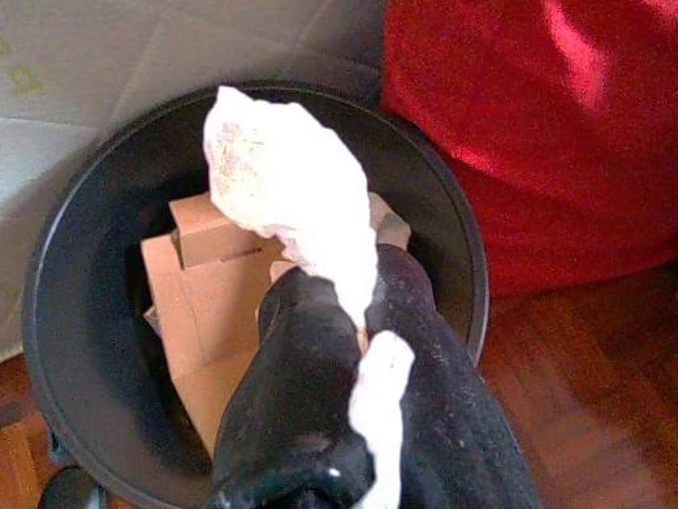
Not the pixel distance, the real one: how far is the bin located at (x=76, y=240) from the spot at (x=165, y=251), in cm? -> roughly 6.7 cm
Not the pixel distance, the real one: how far is the spot at (x=197, y=210) from the spot at (x=505, y=337), in cm? -> roughly 37.8 cm
Not the pixel distance, the real one: how far is the spot at (x=5, y=50) from the spot at (x=612, y=52), in cm? -> roughly 34.3 cm
Not the pixel distance, the real one: how far is the spot at (x=137, y=141) from the spot at (x=177, y=5), in cm? -> roughly 10.5 cm
What is the distance between the camera and the bin located at (x=76, y=240), in cm? -> Around 37.5 cm.
At what distance from the camera does the spot at (x=177, y=5) appear, in cm? -> It's roughly 32.6 cm from the lens.
Distance of the spot at (x=505, y=337) from the lens, in cm? -> Its depth is about 60.3 cm.
Would the spot at (x=137, y=141) be more than 17 cm from the camera in this shot? Write 1 for yes and 0 for no. -> 1
